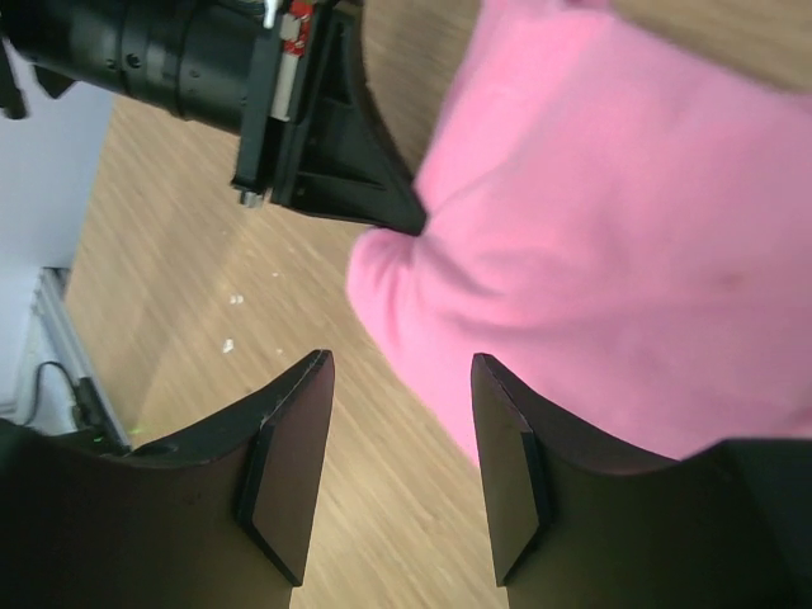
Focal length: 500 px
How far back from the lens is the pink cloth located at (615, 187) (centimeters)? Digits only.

20.3

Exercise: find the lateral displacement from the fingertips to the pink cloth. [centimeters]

right 8.8

